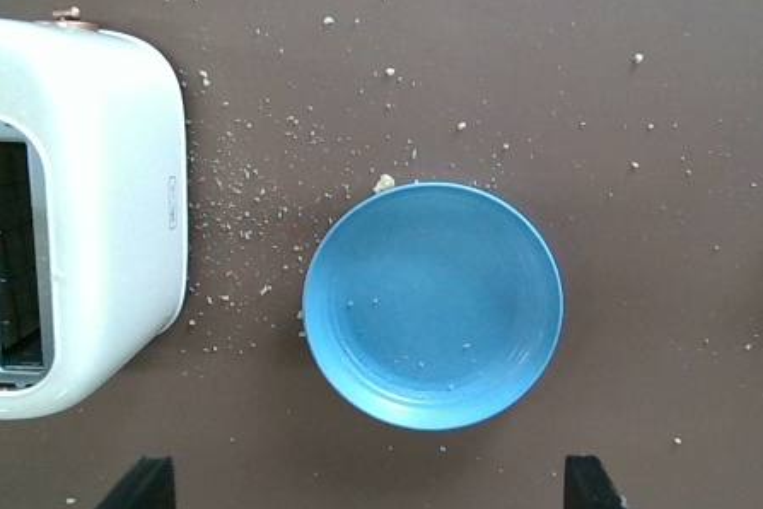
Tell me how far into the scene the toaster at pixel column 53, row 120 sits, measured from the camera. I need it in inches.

13.2

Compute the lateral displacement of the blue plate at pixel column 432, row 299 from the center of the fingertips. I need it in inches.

1.0 to the right

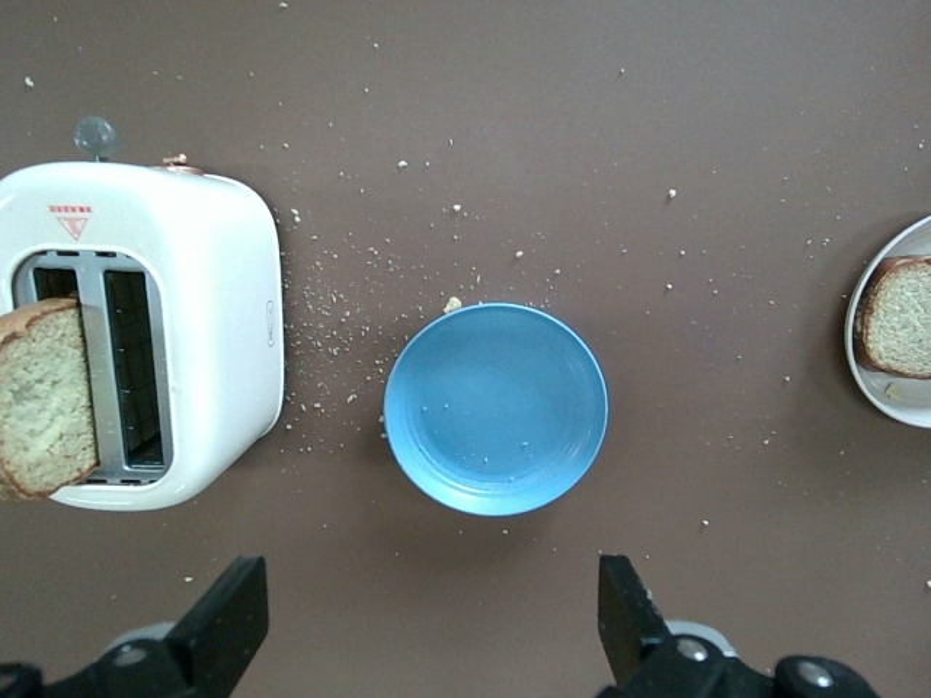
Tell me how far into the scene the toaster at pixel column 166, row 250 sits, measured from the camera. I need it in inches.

13.0

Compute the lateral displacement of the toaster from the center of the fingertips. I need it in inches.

6.6 to the left

